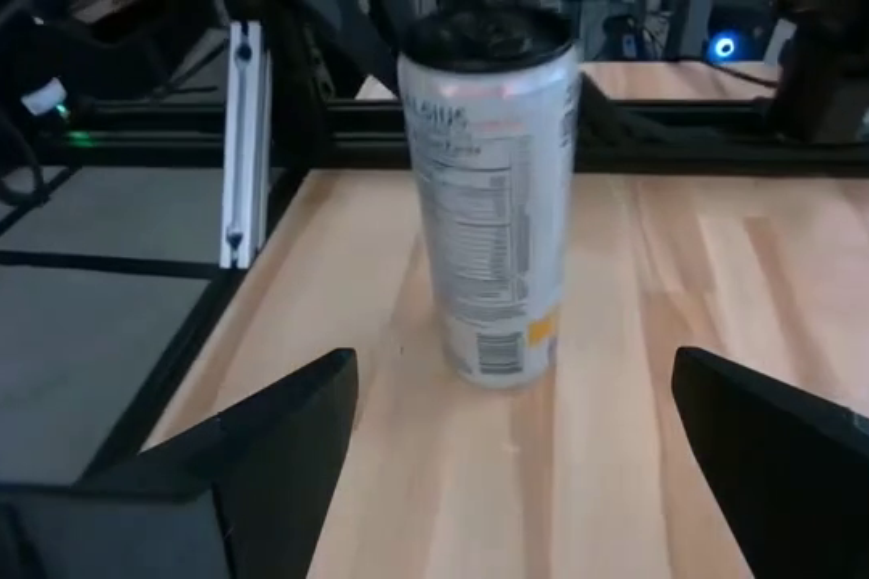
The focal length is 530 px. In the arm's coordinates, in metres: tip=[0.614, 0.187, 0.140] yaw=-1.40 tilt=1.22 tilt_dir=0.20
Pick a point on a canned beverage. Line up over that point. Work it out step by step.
Canned beverage: pixel (490, 57)
Spot straight below the gripper: below the image
Offset right in the image ≈ -0.003 m
Offset up in the image ≈ 0.086 m
Image right, in the arm's axes = (cos(yaw), sin(yaw)) = (cos(-1.40), sin(-1.40)) = (0.170, -0.985)
Image up, in the arm's axes = (-sin(yaw), cos(yaw)) = (0.985, 0.170)
Move = offset right × image right + offset up × image up = -0.003 × (0.170, -0.985) + 0.086 × (0.985, 0.170) = (0.084, 0.018) m
New position = tip + move = (0.614, 0.187) + (0.084, 0.018) = (0.698, 0.205) m
Distance to move = √(0.084² + 0.018²) = 0.086 m
Lined up before moving (within 0.02 m)? 0.086 ≥ 0.02, so no
